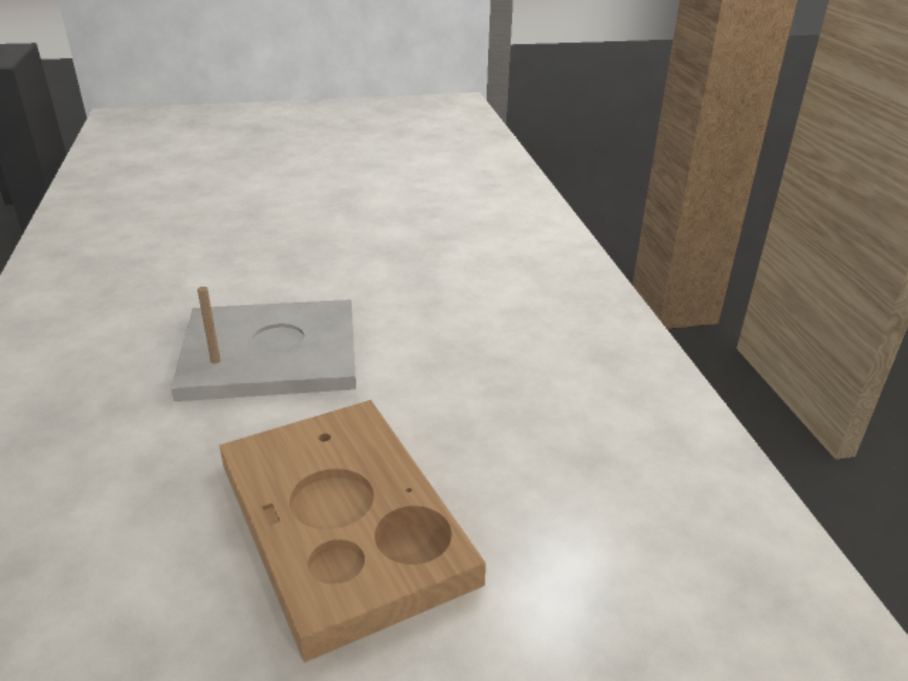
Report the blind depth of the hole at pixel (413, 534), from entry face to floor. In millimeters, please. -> 19
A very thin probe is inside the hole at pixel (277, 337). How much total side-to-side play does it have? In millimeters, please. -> 44
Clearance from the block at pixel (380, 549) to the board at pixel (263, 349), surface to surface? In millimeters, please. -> 42
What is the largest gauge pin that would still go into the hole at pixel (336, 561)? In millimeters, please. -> 33
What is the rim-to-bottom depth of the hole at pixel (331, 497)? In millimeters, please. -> 8
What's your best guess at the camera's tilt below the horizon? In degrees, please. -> 34
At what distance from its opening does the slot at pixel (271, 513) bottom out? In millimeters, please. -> 4
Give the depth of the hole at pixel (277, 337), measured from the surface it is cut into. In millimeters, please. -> 4
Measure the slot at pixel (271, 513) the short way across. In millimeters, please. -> 7
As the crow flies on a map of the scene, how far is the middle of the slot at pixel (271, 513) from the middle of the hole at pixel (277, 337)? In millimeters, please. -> 213
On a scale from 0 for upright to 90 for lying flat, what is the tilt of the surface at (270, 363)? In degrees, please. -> 90
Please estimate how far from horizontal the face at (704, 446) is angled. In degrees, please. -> 0
